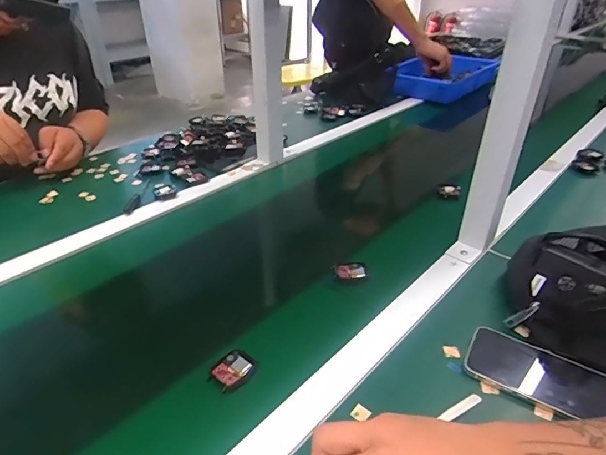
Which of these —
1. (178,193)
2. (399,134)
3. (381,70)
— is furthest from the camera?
(399,134)

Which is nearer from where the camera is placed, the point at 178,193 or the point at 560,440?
the point at 560,440

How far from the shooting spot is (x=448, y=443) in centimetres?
29.9

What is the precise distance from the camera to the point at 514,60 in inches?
35.51

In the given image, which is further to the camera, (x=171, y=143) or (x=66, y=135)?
(x=171, y=143)

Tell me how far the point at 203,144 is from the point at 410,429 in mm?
761

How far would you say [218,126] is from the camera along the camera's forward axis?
1.01 metres

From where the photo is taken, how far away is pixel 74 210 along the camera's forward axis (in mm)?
770

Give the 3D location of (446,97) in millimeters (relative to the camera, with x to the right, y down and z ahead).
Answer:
(424, -382, 1274)

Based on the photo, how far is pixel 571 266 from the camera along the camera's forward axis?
0.48 meters

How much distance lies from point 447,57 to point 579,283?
1.23 meters

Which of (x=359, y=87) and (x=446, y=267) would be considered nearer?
(x=446, y=267)

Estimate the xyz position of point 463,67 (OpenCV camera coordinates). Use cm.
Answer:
(56.1, -55.6, 150.7)

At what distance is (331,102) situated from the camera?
1.29 meters

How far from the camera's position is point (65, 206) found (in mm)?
776

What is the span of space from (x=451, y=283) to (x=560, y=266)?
0.14m

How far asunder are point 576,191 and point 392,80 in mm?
630

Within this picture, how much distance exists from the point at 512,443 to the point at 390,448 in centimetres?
9.7

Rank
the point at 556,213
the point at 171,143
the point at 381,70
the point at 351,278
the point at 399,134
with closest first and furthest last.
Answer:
1. the point at 351,278
2. the point at 556,213
3. the point at 171,143
4. the point at 381,70
5. the point at 399,134

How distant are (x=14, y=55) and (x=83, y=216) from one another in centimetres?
41.5

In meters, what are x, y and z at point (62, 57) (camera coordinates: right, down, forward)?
(-0.547, -0.387, 0.973)

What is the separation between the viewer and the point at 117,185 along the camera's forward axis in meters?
0.84

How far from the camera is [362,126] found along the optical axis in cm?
104.2
